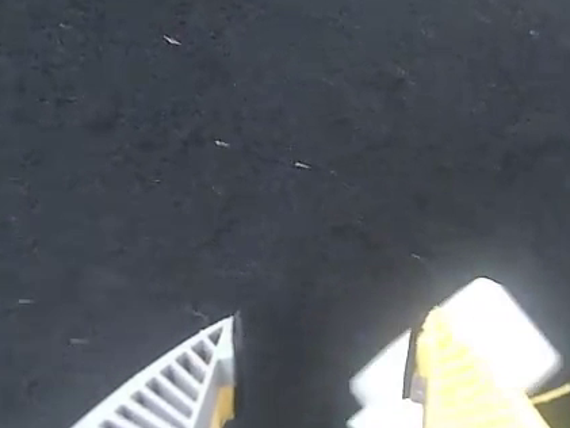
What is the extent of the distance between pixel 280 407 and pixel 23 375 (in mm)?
69

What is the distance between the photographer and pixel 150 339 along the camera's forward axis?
0.175 meters

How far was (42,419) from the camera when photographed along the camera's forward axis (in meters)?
0.160

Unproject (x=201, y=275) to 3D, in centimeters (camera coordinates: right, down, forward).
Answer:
(-2.5, 1.9, 18.7)

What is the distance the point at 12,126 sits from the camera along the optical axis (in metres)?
0.204

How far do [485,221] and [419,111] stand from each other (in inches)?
1.95

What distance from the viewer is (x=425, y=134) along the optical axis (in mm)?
228

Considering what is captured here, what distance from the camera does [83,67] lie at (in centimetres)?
22.0

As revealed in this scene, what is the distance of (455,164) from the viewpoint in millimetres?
223

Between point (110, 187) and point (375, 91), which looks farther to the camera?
point (375, 91)

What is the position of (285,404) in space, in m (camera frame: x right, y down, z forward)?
(0.000, 0.054, 0.172)

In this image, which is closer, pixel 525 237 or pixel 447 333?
pixel 447 333

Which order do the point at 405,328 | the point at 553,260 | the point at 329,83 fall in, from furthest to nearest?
1. the point at 329,83
2. the point at 553,260
3. the point at 405,328

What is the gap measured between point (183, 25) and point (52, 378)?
13.7 centimetres

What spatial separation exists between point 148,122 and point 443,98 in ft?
0.365

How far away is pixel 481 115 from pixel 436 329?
0.471 ft

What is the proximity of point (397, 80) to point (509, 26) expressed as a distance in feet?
0.211

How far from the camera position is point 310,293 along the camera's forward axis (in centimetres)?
19.0

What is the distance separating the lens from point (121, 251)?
18.7 cm

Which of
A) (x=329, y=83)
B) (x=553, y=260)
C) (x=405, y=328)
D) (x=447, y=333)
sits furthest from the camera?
(x=329, y=83)

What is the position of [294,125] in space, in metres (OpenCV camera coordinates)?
(0.003, -0.031, 0.221)

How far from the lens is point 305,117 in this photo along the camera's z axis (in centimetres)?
22.4

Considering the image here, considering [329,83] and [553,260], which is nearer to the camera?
[553,260]
